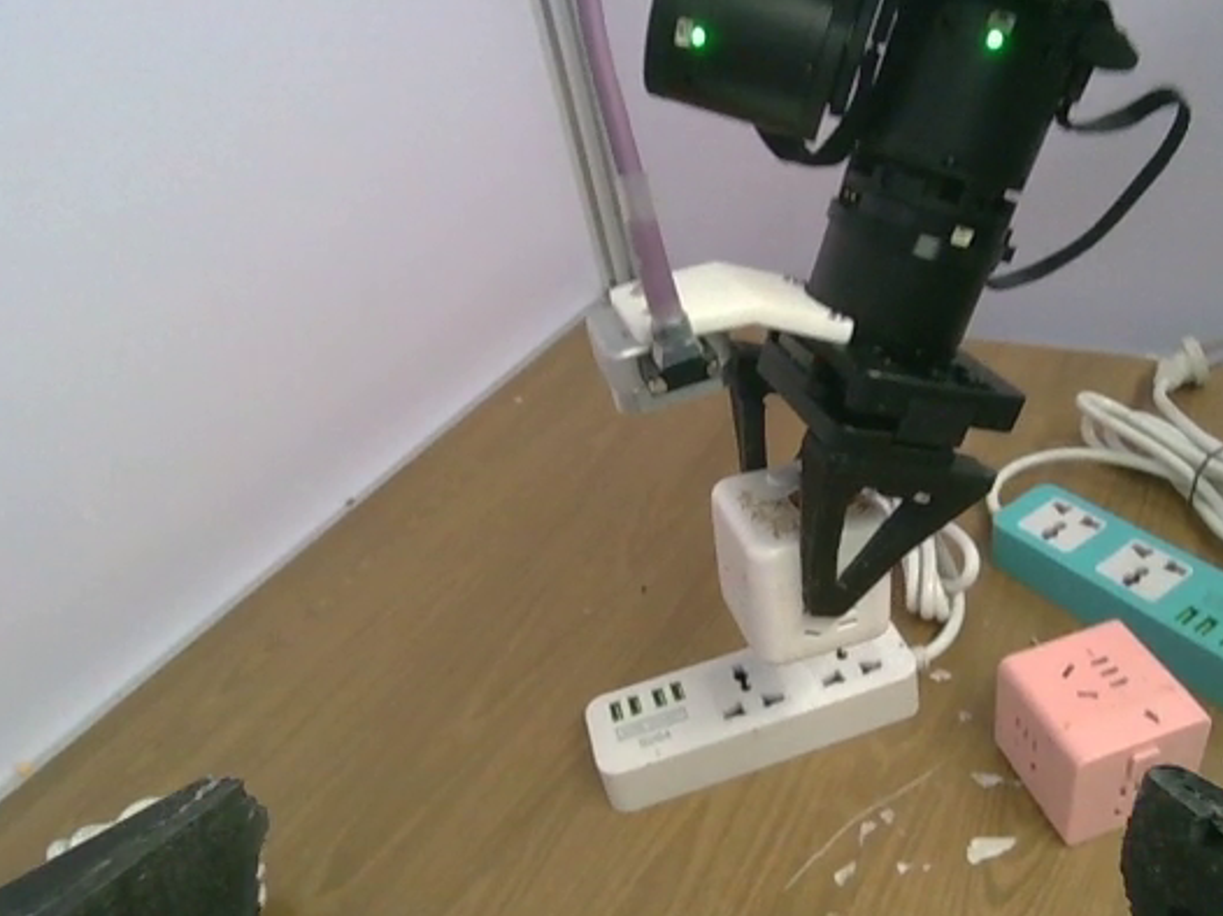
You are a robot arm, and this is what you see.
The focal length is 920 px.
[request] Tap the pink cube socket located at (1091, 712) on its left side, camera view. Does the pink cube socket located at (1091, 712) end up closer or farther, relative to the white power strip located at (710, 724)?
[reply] farther
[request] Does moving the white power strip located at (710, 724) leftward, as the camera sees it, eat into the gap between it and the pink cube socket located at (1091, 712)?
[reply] no
